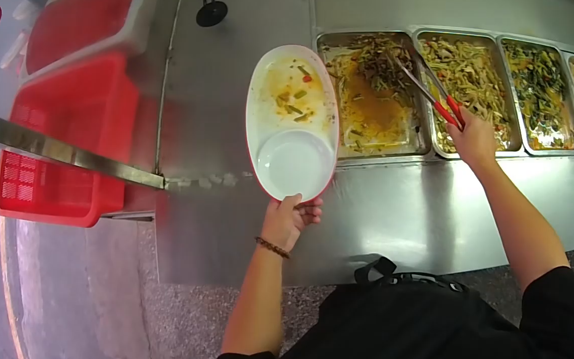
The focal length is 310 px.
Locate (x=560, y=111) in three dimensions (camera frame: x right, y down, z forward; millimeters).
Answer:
(771, -206, 609)

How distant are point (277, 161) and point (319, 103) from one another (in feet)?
0.500

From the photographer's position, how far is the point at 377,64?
704 millimetres

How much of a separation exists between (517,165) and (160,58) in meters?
0.967

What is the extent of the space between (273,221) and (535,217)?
0.431 m

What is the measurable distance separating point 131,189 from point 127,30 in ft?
1.322

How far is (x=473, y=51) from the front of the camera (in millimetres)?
677

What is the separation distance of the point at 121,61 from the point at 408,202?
0.734 meters

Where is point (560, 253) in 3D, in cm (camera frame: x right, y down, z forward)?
(38.2, 10.3, 29.9)

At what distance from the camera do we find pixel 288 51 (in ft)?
2.100

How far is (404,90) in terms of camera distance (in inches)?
27.42

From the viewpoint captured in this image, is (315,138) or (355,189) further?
(355,189)

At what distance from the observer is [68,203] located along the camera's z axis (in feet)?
2.461

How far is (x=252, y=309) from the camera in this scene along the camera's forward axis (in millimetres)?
468

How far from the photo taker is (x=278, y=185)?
0.567 m

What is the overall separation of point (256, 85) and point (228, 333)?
478 millimetres

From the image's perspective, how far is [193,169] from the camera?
0.708 metres

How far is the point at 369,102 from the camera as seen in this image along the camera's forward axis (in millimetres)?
714

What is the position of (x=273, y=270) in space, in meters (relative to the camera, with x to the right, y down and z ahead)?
(-0.025, 0.154, 0.510)
